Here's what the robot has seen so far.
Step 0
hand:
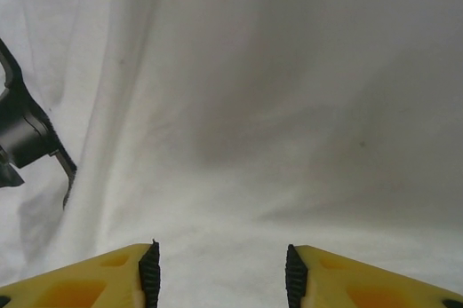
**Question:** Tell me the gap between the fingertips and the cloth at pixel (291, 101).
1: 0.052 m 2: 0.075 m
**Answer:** 1

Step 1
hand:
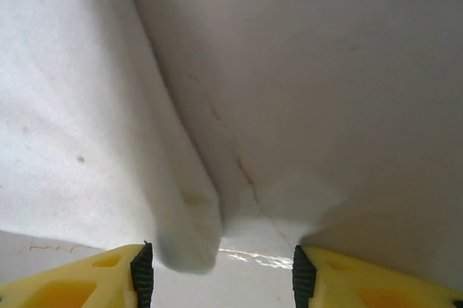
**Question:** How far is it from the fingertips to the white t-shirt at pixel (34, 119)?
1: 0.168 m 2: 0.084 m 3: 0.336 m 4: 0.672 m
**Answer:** 2

